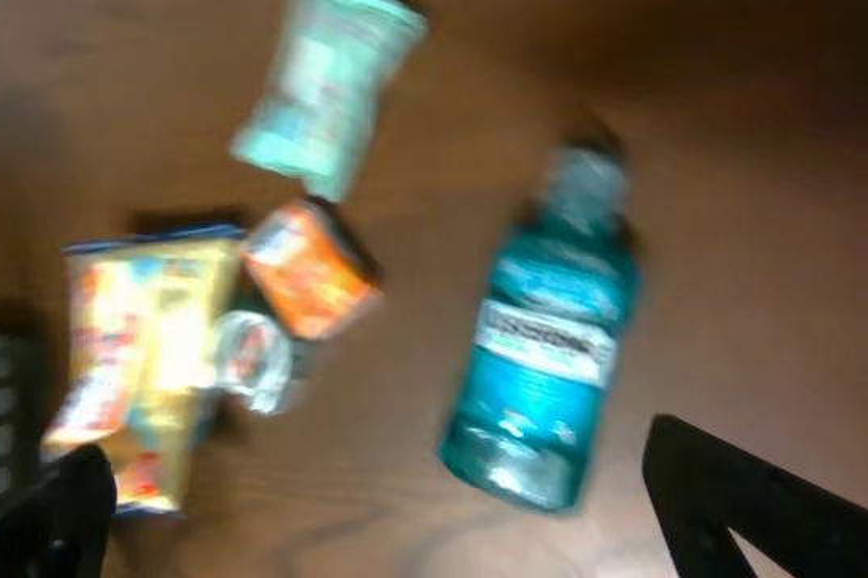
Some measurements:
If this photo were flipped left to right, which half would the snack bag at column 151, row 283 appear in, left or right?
Right
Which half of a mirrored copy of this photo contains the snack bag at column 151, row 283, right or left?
Right
